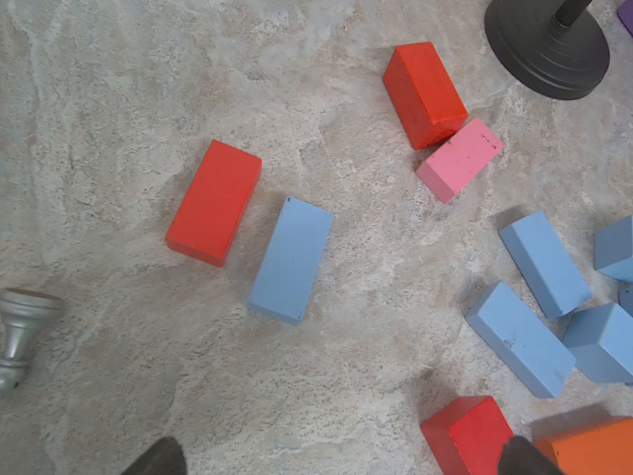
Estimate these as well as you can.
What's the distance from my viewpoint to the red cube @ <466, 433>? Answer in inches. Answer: 6.6in
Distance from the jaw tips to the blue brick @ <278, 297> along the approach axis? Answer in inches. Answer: 3.5in
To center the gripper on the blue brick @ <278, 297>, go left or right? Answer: left
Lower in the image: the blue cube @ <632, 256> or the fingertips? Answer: the fingertips
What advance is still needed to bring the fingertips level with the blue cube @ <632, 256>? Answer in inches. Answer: 5.4in
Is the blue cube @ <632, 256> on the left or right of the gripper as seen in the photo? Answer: right
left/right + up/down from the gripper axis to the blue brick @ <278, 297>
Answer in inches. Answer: left 1.3in; down 0.9in
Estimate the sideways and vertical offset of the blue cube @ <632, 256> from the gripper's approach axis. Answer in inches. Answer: right 6.9in; down 1.1in
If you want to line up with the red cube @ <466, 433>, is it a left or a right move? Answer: right
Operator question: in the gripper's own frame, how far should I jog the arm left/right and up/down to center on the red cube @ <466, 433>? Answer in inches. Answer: right 2.1in; down 2.5in
